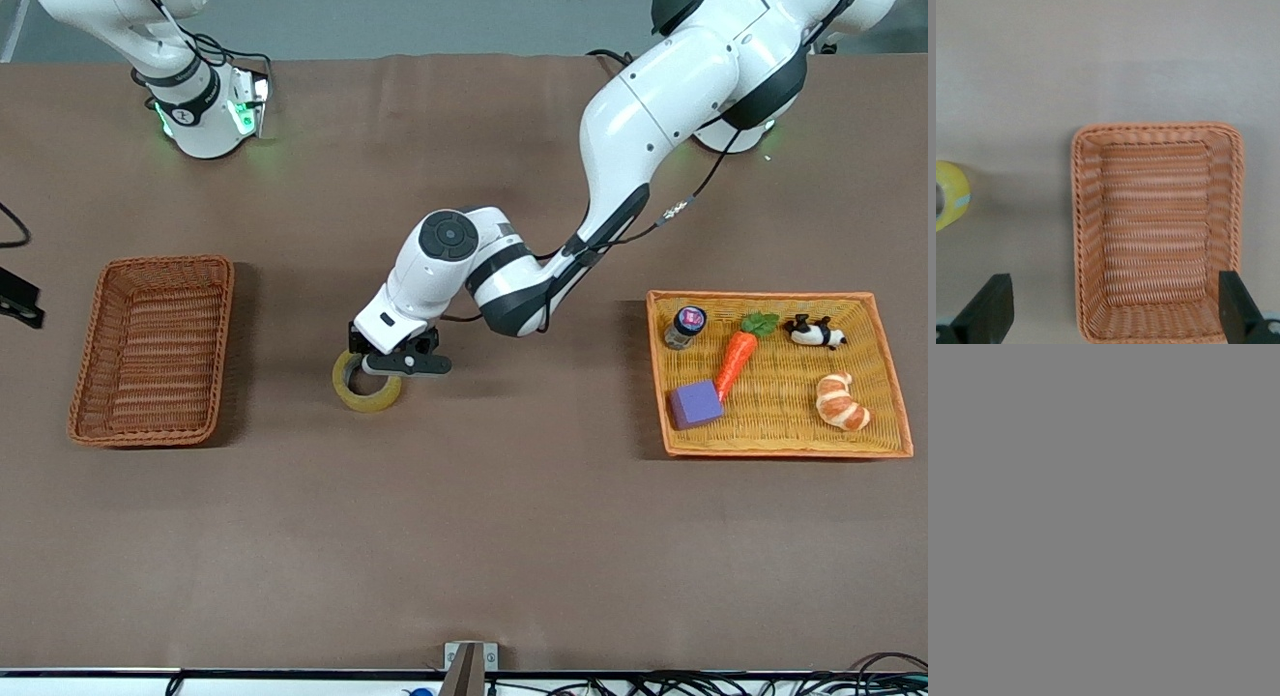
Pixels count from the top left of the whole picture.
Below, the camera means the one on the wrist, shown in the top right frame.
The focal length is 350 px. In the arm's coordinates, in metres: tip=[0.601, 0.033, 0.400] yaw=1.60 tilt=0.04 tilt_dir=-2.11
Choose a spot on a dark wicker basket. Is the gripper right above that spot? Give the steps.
Dark wicker basket: at (1082, 231)
Where the gripper would land: (1137, 164)
Gap right in the image ≈ -0.082 m
Gap up in the image ≈ -0.091 m
Image right, in the arm's axes = (cos(yaw), sin(yaw)) = (cos(1.60), sin(1.60)) = (-0.029, 1.000)
Image up, in the arm's axes = (-sin(yaw), cos(yaw)) = (-1.000, -0.029)
Move = gap right × image right + gap up × image up = -0.082 × (-0.029, 1.000) + (-0.091) × (-1.000, -0.029) = (0.093, -0.079) m
New position = tip + move = (0.601, 0.033) + (0.093, -0.079) = (0.694, -0.046) m
Length of the move = √(0.093² + (-0.079)²) = 0.122 m
Lined up (within 0.02 m)? 0.122 ≥ 0.02, so no
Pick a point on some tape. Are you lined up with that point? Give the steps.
Tape: at (947, 186)
Where the gripper would land: (1137, 164)
Gap right in the image ≈ -0.284 m
Gap up in the image ≈ -0.025 m
Image right, in the arm's axes = (cos(yaw), sin(yaw)) = (cos(1.60), sin(1.60)) = (-0.029, 1.000)
Image up, in the arm's axes = (-sin(yaw), cos(yaw)) = (-1.000, -0.029)
Move = gap right × image right + gap up × image up = -0.284 × (-0.029, 1.000) + (-0.025) × (-1.000, -0.029) = (0.033, -0.283) m
New position = tip + move = (0.601, 0.033) + (0.033, -0.283) = (0.634, -0.250) m
Length of the move = √(0.033² + (-0.283)²) = 0.285 m
Lined up (within 0.02 m)? 0.285 ≥ 0.02, so no
